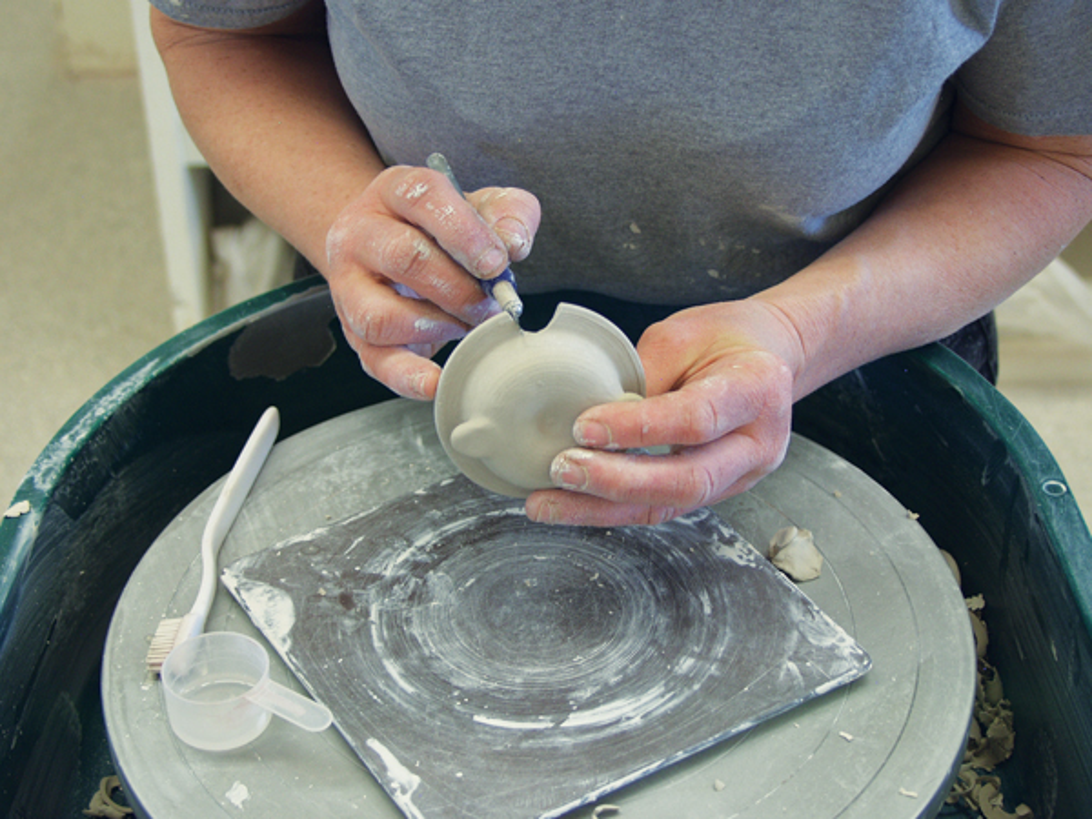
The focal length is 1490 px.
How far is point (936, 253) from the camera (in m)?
0.879
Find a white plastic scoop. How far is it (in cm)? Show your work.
Location: (230, 694)
Edges: (161, 674), (330, 721)
Span in pixels = sqrt((330 - 161)^2 + (721 - 674)^2) = 175 px
Physical span ≈ 8.6 cm
Depth = focal length * physical span / span in pixels = 1490 * 8.6 / 175 = 73.2 cm
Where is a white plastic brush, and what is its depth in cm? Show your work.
Location: (215, 539)
Edges: (157, 672), (273, 406)
Span in pixels = sqrt((273 - 157)^2 + (672 - 406)^2) = 290 px
Physical span ≈ 16.3 cm
Depth = focal length * physical span / span in pixels = 1490 * 16.3 / 290 = 83.7 cm
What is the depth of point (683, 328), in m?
0.800
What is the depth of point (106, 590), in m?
0.905
